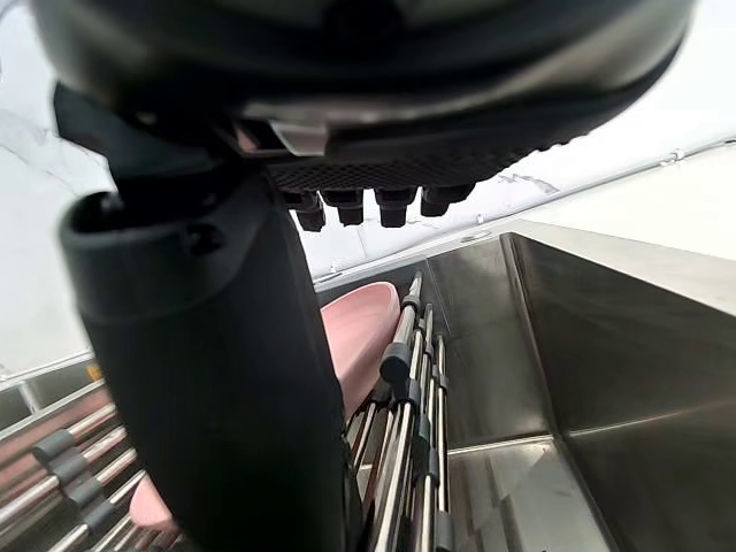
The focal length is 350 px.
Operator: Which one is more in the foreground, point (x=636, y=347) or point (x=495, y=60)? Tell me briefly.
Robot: Closer: point (x=495, y=60)
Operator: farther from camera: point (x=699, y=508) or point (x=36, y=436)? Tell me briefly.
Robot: Point (x=36, y=436), it's more distant.
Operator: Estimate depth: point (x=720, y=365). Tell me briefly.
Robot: About 8.1 centimetres.
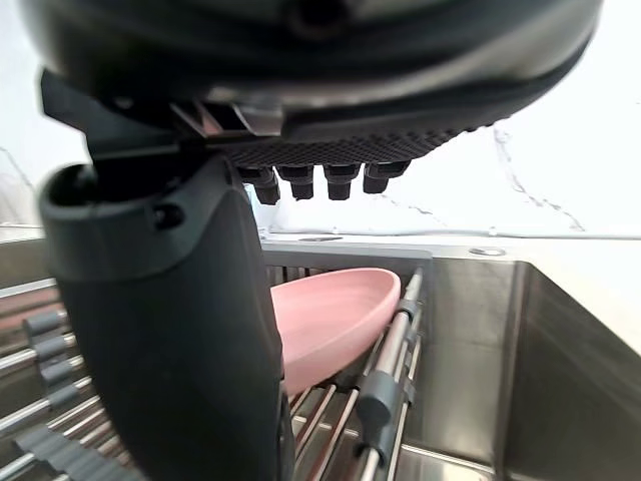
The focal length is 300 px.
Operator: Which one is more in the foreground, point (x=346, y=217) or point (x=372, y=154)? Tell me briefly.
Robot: Closer: point (x=372, y=154)
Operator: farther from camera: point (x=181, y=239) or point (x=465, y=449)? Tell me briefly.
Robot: Point (x=465, y=449), it's more distant.
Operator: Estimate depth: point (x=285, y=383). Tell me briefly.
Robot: About 13.4 centimetres.
